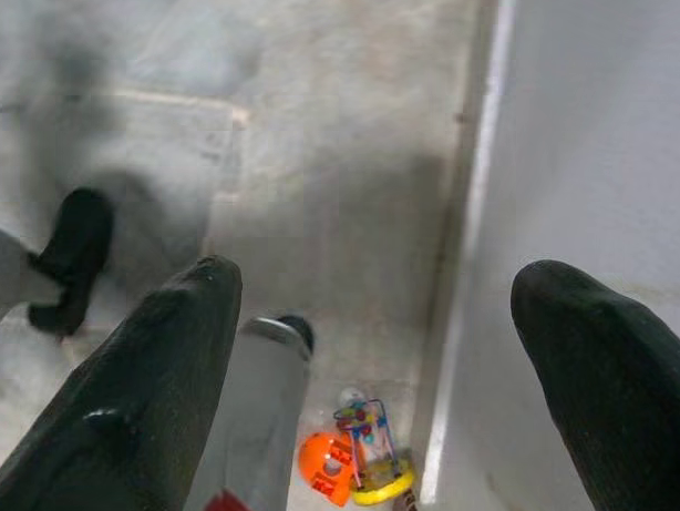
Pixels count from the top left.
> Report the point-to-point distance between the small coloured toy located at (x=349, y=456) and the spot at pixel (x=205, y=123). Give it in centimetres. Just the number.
49.7
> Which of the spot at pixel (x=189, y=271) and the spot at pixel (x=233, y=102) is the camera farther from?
spot at pixel (x=233, y=102)
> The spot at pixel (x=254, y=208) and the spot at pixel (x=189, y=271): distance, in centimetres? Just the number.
55.1
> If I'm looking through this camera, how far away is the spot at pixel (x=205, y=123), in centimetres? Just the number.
61.8
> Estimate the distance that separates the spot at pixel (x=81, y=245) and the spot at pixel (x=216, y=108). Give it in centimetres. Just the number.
25.4
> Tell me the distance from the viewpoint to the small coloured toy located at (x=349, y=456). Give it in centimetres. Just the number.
60.8
